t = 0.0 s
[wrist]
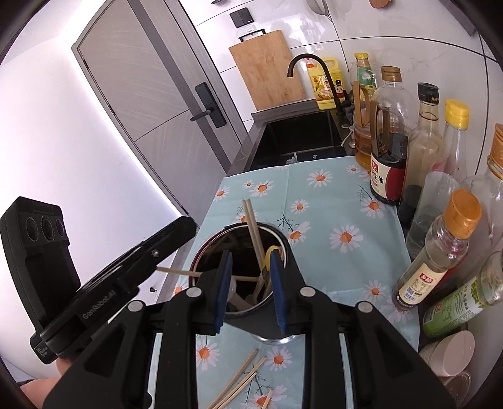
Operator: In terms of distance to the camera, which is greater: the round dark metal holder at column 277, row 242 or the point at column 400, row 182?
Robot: point at column 400, row 182
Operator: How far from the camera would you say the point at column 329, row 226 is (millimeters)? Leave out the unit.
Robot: 351
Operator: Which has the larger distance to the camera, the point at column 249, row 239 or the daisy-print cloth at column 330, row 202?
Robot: daisy-print cloth at column 330, row 202
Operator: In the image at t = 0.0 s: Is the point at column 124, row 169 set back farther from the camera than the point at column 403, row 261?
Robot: yes
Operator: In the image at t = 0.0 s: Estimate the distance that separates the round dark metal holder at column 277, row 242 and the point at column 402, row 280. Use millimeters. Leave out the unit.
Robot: 185
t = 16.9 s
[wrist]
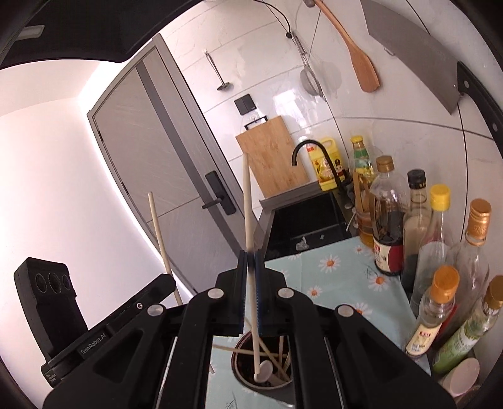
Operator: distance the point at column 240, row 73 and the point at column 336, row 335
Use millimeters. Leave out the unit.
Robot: 1037
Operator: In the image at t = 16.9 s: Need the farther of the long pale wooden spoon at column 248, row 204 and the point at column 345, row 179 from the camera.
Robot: point at column 345, row 179
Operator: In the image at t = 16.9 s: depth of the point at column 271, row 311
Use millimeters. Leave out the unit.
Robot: 74
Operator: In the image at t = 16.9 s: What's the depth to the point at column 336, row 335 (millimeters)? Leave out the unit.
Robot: 61
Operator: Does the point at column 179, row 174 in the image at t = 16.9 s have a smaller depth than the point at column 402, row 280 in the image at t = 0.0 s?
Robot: no
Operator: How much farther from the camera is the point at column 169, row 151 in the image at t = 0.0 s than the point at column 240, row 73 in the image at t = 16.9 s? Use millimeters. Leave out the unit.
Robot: 460
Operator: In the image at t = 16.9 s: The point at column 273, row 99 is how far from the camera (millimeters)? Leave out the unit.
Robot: 827
